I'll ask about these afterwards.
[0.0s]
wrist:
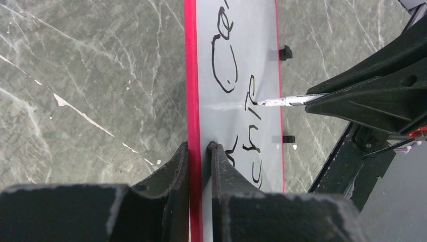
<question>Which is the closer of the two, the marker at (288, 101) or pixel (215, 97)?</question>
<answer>Pixel (215, 97).</answer>
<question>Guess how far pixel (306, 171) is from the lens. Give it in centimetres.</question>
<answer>Around 40.6 centimeters.</answer>
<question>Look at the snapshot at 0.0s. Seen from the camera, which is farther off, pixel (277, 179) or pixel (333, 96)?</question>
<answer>Pixel (277, 179).</answer>
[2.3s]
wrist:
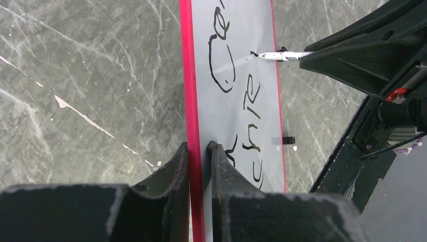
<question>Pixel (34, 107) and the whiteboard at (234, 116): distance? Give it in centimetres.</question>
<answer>Around 28.8 centimeters.</answer>
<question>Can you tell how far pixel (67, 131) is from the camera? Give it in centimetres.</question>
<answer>Around 30.7 centimeters.</answer>
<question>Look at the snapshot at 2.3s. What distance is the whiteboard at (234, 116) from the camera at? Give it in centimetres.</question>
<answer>Around 18.4 centimeters.</answer>
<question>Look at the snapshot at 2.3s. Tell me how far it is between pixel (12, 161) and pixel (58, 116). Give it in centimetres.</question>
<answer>Around 8.0 centimeters.</answer>
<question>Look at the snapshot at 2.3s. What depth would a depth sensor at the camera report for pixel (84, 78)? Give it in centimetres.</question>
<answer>Around 31.6 centimeters.</answer>
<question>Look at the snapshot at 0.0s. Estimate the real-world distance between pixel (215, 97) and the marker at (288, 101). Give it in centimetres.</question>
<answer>Around 10.1 centimeters.</answer>
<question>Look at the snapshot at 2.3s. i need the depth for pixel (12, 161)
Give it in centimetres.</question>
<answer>Around 28.9 centimeters.</answer>
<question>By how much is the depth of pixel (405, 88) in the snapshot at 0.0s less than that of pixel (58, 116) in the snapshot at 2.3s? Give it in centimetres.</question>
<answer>15.2 centimeters.</answer>
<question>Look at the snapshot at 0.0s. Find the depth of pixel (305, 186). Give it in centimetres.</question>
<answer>Around 40.4 centimeters.</answer>
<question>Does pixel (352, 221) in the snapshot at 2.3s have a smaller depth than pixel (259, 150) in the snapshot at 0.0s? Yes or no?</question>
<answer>Yes.</answer>
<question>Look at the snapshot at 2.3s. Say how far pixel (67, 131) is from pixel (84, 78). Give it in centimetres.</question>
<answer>Around 8.1 centimeters.</answer>
